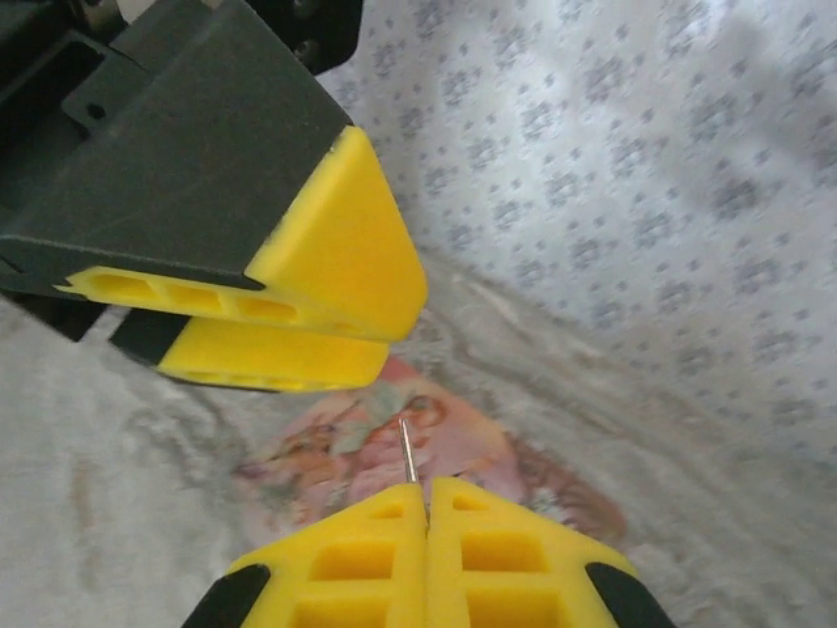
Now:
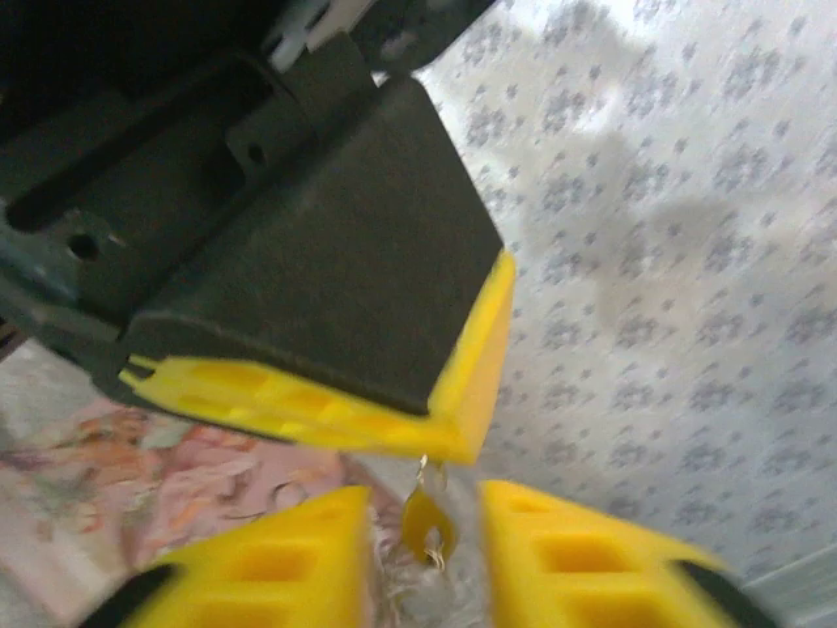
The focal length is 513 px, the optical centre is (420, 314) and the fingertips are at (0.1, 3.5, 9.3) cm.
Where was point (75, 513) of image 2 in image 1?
[290, 509]
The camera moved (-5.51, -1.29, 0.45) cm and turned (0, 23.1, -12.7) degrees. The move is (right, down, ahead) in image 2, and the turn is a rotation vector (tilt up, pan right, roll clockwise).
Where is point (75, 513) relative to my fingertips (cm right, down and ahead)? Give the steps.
In image 1: (290, 509)
Lens distortion: small
Without the rotation = (290, 509) rotated by (0, -23.1, 12.7) degrees = (-25, 488)
Parallax in x = -25 - 75 = -100 px
Pixels from centre = -25 - 420 = -445 px
Depth = (focal length * move right - pixels from centre * move ahead) / parallax = (513 * (-5.51) - (-445) * 0.45) / (-100) = (-2826.63 - (-200.25)) / (-100) = -2626.38 / (-100) = 26.3 cm
Right of the camera ~ -18.0 cm
Down from the camera ~ 10.4 cm
From the fingertips = (right, down, depth) - fingertips = (-18.0, 10.4, 26.3) - (0.1, 3.5, 9.3) = (-18.1, 6.9, 17.0) cm
Between the fingers? no
